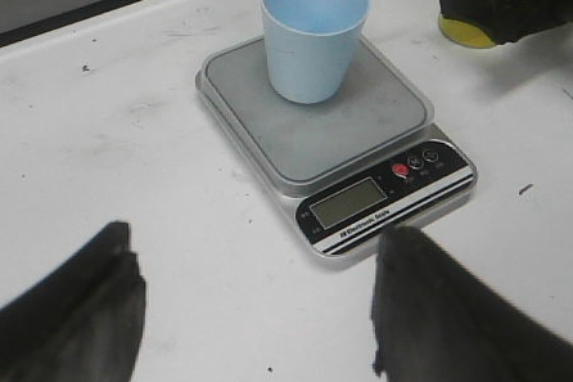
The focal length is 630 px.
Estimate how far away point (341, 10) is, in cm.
45.9
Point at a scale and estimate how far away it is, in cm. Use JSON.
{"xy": [357, 163], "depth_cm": 45.4}
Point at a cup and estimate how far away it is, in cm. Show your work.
Position in the image: (314, 4)
Edges: (265, 34), (360, 34)
Size in pixels = 360 − 265 = 95 px
Real size ≈ 6.4 cm
Depth = focal length × real size / size in pixels = 630 × 6.4 / 95 = 42.4 cm
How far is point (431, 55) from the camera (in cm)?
57.6
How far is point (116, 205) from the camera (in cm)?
46.0
